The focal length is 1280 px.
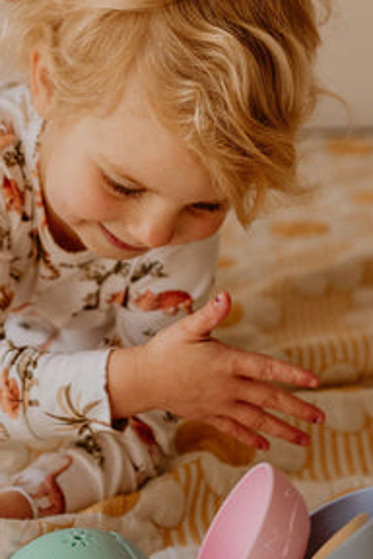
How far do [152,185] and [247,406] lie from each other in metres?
0.18

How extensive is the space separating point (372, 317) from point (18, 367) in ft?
1.61

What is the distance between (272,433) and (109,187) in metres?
0.22

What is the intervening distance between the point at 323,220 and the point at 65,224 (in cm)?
57

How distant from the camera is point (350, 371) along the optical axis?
48.7 inches

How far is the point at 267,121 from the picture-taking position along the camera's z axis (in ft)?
2.99

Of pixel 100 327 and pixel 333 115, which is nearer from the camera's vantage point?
pixel 100 327

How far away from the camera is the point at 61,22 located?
3.16 ft

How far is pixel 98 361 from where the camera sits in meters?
0.99

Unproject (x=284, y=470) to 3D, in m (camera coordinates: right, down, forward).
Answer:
(0.08, 0.16, 1.09)

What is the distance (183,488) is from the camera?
1033 mm

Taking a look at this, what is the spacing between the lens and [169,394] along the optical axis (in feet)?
3.09

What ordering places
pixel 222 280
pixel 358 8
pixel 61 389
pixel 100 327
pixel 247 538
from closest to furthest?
1. pixel 247 538
2. pixel 61 389
3. pixel 100 327
4. pixel 222 280
5. pixel 358 8

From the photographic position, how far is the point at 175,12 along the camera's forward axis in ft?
2.94

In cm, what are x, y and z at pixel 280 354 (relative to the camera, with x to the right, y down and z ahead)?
(9, 7, 123)

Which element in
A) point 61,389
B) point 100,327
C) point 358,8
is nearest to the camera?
point 61,389

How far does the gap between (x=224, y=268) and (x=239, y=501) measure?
613mm

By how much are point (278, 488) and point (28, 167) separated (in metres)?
0.40

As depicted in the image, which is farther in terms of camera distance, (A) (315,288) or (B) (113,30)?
(A) (315,288)

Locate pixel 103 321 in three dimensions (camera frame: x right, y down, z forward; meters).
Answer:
(-0.08, 0.04, 1.20)

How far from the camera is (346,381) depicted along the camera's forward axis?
1.23 m

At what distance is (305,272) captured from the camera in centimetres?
141

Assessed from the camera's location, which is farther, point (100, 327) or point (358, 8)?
point (358, 8)
